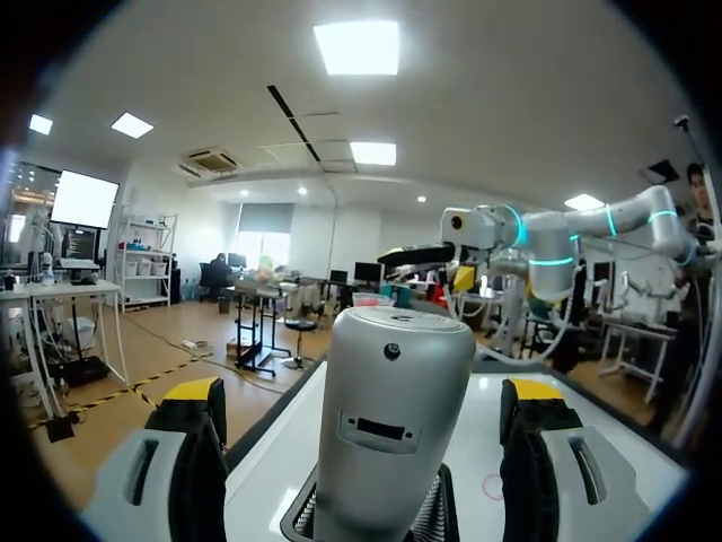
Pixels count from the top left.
- Estimate the distance between the camera and the probe seen at (389, 419). Reply in plain English.
- Along the camera's viewing axis, the probe seen at (389, 419) is 6 centimeters out.
- Compare the depth of point (311, 234) and point (254, 119). Which is farther? Reply in plain English.
- Of point (311, 234) and point (254, 119), the camera is farther from point (311, 234).
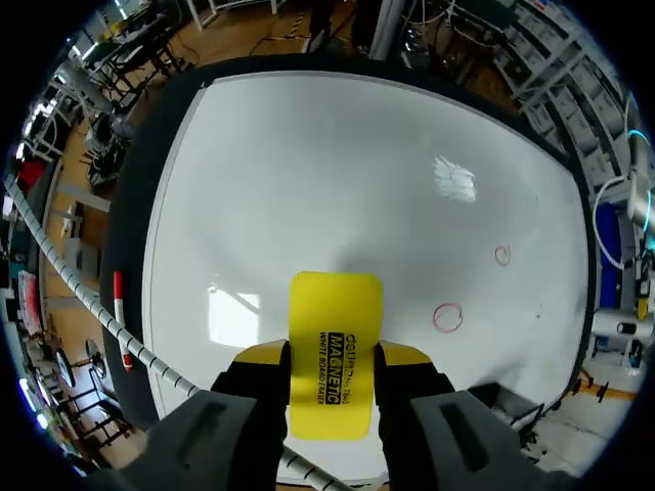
- Estimate the distance between the camera and the yellow block-shaped eraser seen at (337, 302). Reply in plain English.
- Along the camera's viewing axis, the yellow block-shaped eraser seen at (337, 302) is 11 centimeters out.
- Compare the depth of point (331, 367) and point (334, 125). Which is farther? Reply in plain English.
- Of point (331, 367) and point (334, 125), the camera is farther from point (334, 125).
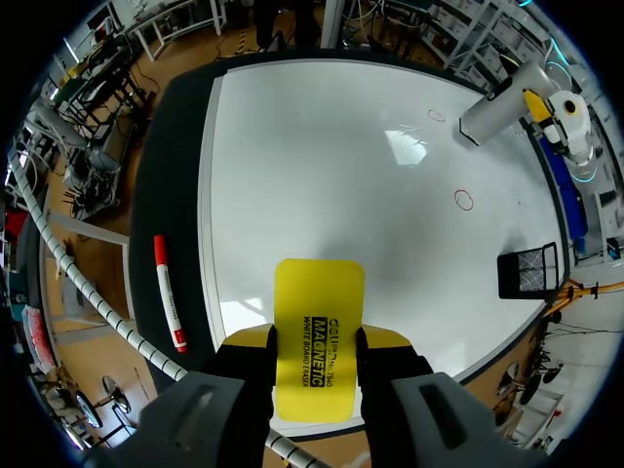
- Estimate the distance between the camera and the eraser seen at (318, 303). Reply in plain English.
- Along the camera's viewing axis, the eraser seen at (318, 303) is 11 centimeters out.
- Compare the depth of point (233, 234) and point (184, 387). Which is farther? Reply in plain English.
- Of point (233, 234) and point (184, 387), the camera is farther from point (233, 234).
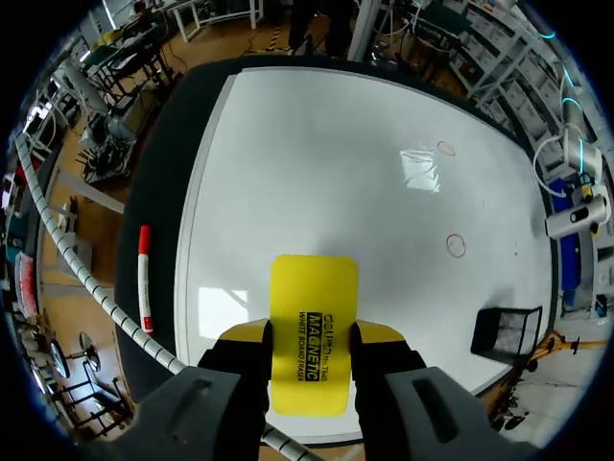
- Estimate the distance between the camera and the eraser seen at (313, 331). Reply in plain English.
- Along the camera's viewing axis, the eraser seen at (313, 331) is 10 centimeters out.
- Compare the depth of point (312, 157) and point (404, 91). Which is farther? Reply in plain English.
- Of point (312, 157) and point (404, 91), the camera is farther from point (404, 91).
